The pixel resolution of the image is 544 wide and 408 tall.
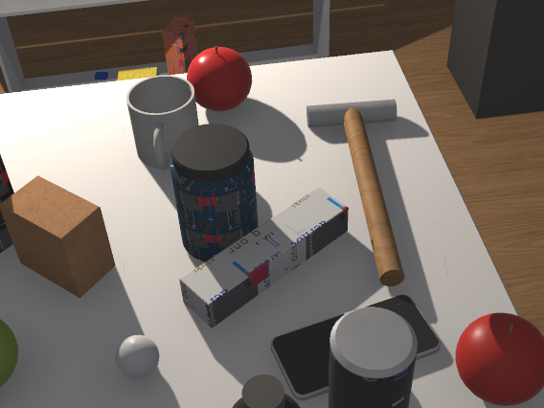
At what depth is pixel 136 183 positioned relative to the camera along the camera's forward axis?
0.91 m

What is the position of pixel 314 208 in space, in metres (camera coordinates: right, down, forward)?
(0.045, 0.005, 0.818)

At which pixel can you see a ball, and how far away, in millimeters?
[137, 356], 689 millimeters

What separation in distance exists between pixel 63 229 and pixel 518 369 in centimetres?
42.6

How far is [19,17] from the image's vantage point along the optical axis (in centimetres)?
261.5

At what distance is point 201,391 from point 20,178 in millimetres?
383

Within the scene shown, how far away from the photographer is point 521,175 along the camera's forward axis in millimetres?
1943

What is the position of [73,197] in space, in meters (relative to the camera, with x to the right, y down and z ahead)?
(-0.197, -0.006, 0.769)

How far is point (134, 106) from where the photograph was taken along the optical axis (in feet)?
3.04

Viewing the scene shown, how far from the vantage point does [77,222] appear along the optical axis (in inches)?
29.25

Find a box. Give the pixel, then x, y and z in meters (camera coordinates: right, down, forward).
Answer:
(58, 235), at (-0.201, 0.029, 0.732)

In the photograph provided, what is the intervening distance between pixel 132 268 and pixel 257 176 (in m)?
0.19

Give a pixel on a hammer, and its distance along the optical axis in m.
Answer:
(366, 174), 0.870 m

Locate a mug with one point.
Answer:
(160,124)

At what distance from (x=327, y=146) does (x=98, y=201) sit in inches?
11.09

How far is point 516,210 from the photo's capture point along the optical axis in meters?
1.85

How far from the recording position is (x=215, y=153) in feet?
2.44

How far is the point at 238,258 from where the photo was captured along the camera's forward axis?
0.77 meters
